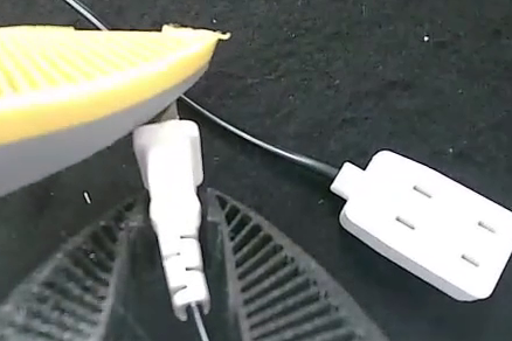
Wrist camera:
Question: Distance of the white two-prong plug from the lens? Roughly is fine.
Answer: About 12 cm

Question: I'd like to know the width of the white outlet socket. Roughly is fine.
Answer: About 3 cm

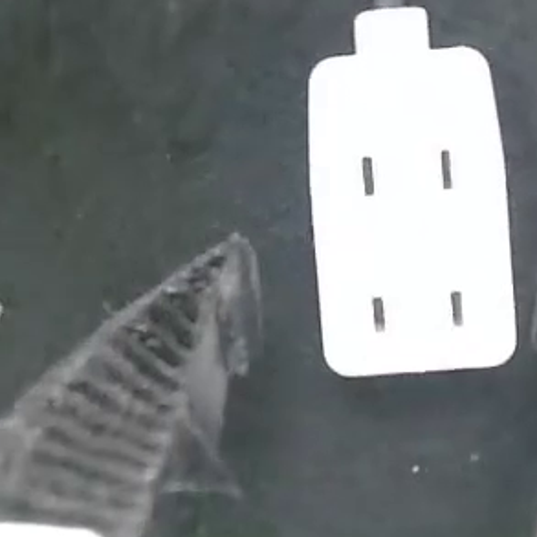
Question: Distance of the flat white socket from the lens? Roughly is fine.
Answer: About 13 cm

Question: I'd like to know the width of the flat white socket. Roughly is fine.
Answer: About 3 cm

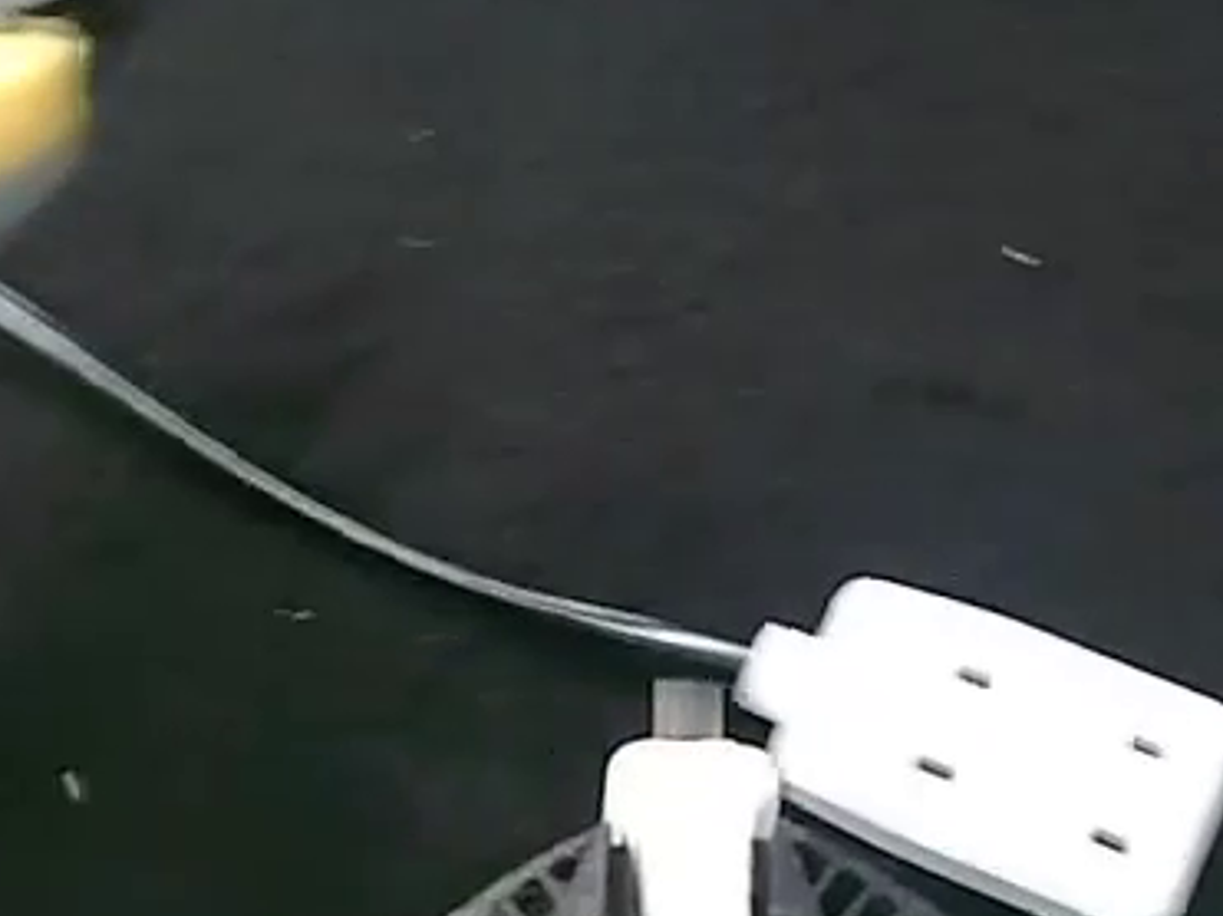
Question: Distance of the white outlet block from the lens? Roughly is fine.
Answer: About 17 cm

Question: I'd like to know the width of the white outlet block. Roughly is fine.
Answer: About 3 cm

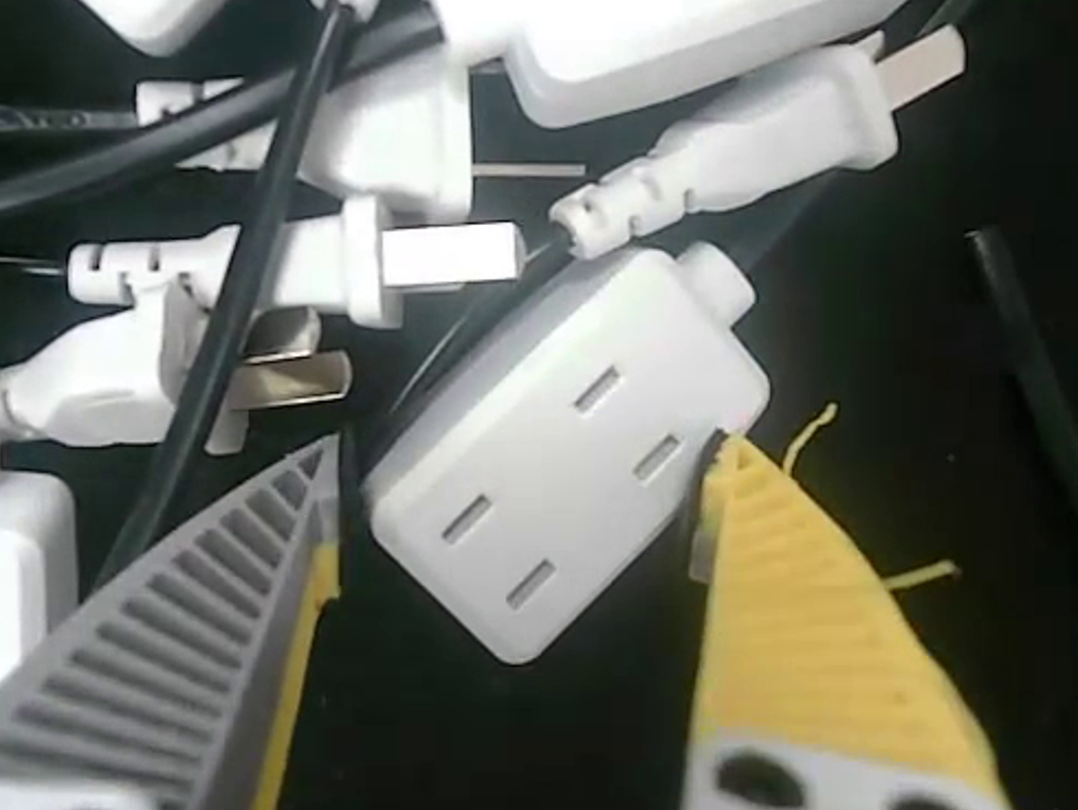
Question: Distance of the white outlet socket from the lens? Roughly is fine.
Answer: About 11 cm

